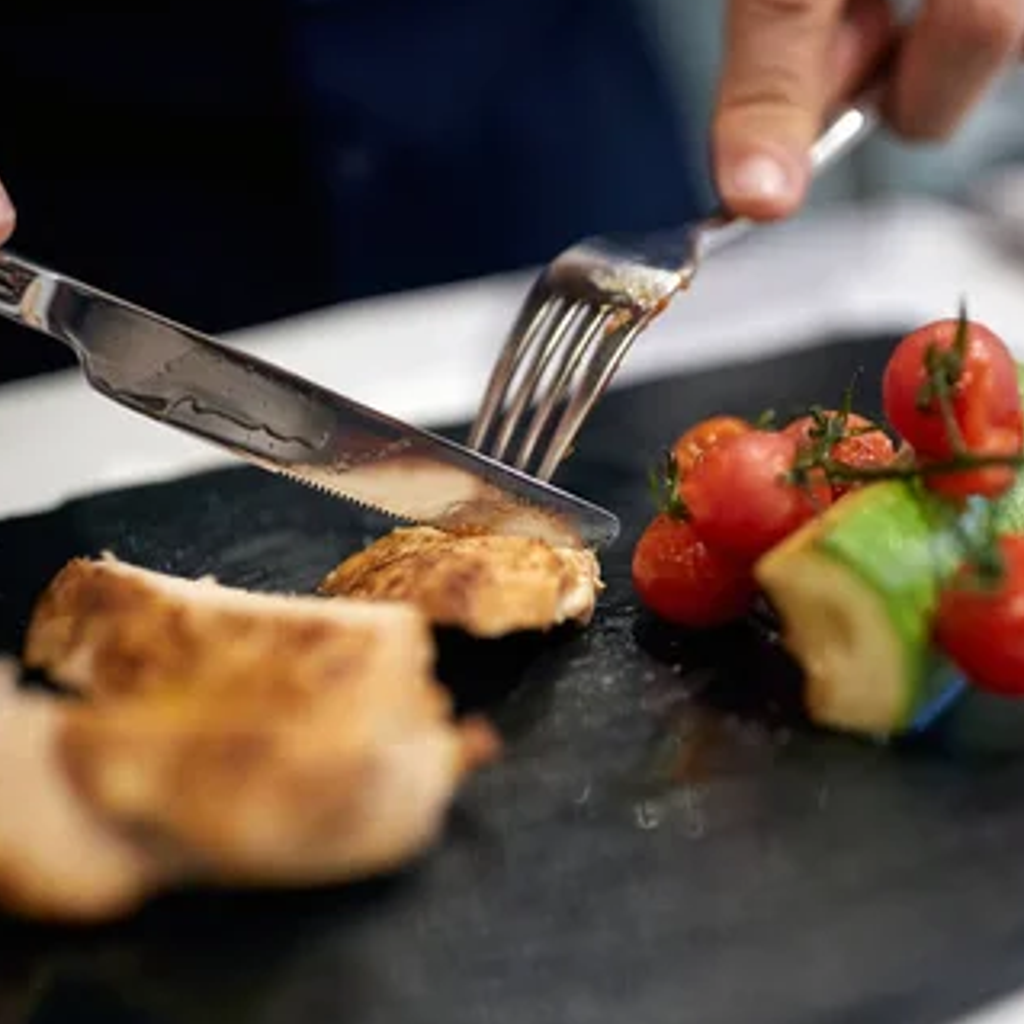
the silver fork, width
(in millimeters) Format: JSON
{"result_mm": 23}
Is the red cherry tomato @ (958,406) more than 10 millimeters wide, edge to edge? Format: JSON
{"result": true}
Ranking the red cherry tomato @ (958,406) and the fork tine @ (512,361) by distance from the camera, which comes out farther? Format: JSON
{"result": "fork tine"}
